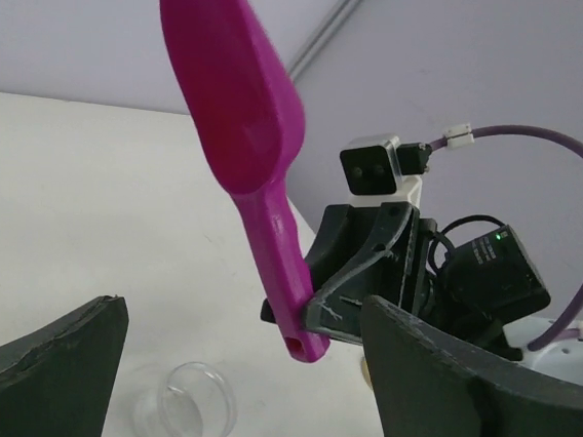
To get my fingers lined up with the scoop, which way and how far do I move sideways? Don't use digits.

seven millimetres to the left

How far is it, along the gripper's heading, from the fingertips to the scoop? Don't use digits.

one hundred six millimetres

